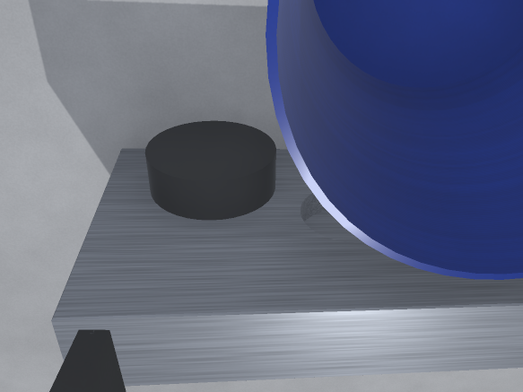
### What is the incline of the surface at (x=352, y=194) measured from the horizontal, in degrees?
82

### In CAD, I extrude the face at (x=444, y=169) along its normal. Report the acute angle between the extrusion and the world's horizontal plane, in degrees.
9

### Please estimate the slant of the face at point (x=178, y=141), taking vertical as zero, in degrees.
0

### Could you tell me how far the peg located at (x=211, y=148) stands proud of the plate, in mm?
15

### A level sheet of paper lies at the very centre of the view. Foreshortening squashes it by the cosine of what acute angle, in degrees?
33

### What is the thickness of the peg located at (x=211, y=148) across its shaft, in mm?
46

